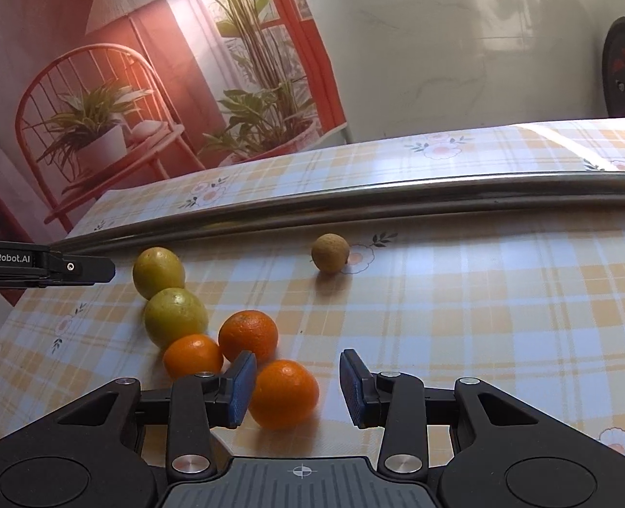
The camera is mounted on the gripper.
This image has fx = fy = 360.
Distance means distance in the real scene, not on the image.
Euclidean distance the spot at <323, 439> to the spot at <282, 430>: 1.0 in.
closer to camera (the spot at <498, 112> vs the spot at <261, 171>): The spot at <261, 171>.
the spot at <282, 430> camera range: 7.3 in.
